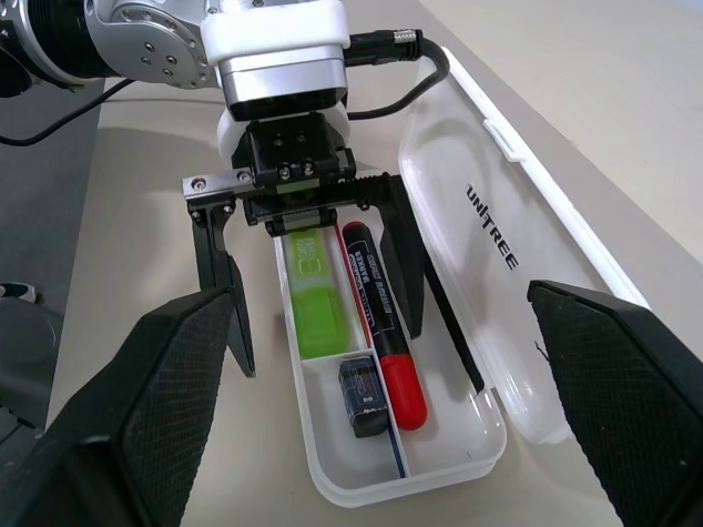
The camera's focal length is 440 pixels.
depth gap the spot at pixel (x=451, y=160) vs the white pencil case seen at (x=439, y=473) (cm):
5
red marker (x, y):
(x=381, y=320)
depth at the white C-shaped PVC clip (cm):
No white C-shaped PVC clip visible
